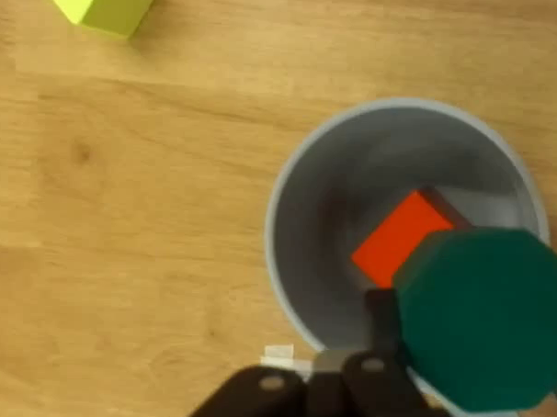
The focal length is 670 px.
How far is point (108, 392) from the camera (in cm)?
30.4
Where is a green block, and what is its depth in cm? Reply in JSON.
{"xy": [494, 320], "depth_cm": 14.6}
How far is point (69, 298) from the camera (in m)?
0.302
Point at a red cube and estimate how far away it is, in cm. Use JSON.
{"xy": [398, 235], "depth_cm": 22.4}
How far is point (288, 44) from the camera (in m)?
0.259
